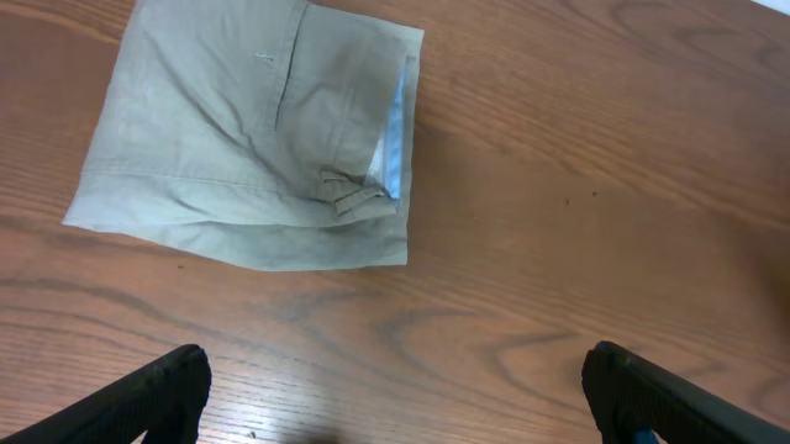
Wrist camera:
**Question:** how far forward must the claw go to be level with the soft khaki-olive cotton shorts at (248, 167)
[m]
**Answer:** 0.266 m.

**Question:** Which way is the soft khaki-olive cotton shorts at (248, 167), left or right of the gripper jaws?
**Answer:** Left.

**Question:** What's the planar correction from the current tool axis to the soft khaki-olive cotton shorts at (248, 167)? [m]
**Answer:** 0.131 m to the left / 0.039 m down.

